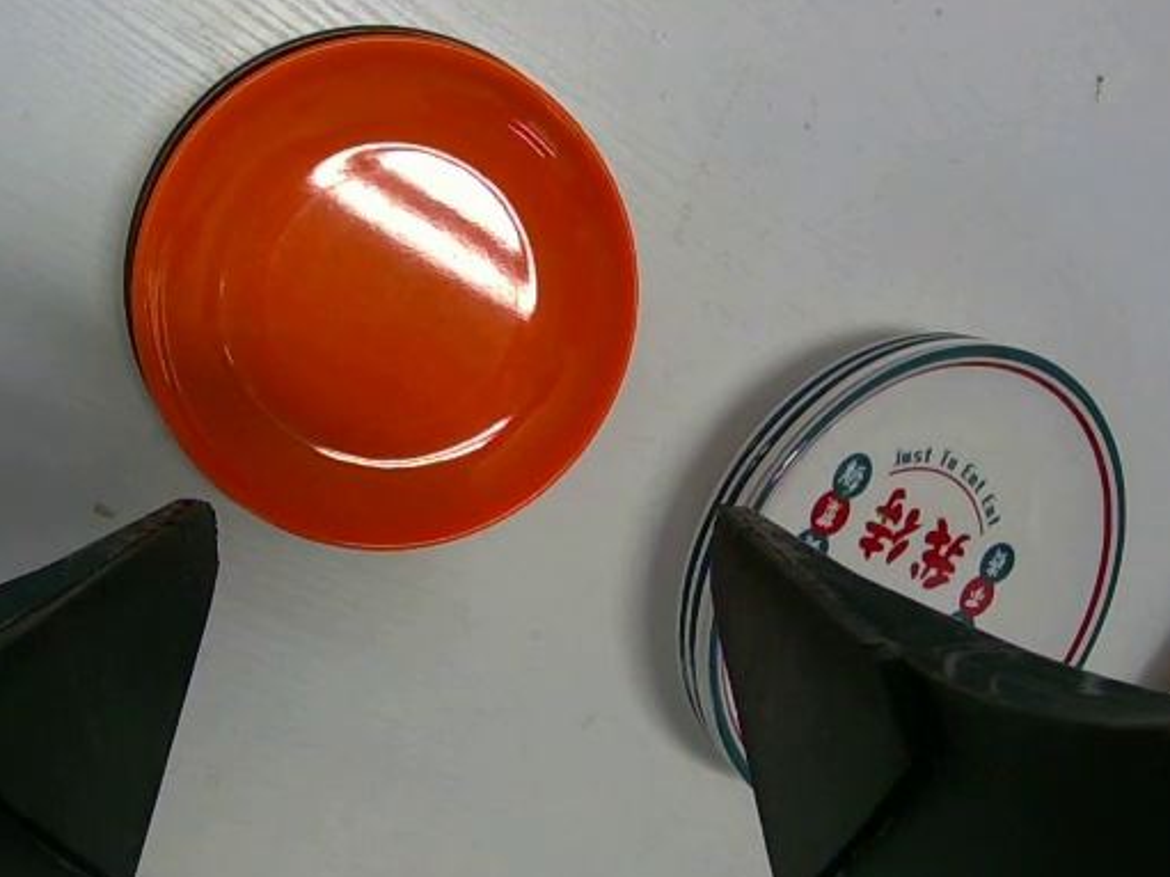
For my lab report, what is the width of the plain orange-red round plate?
about 5.9 inches
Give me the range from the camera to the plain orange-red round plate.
about 10.7 inches
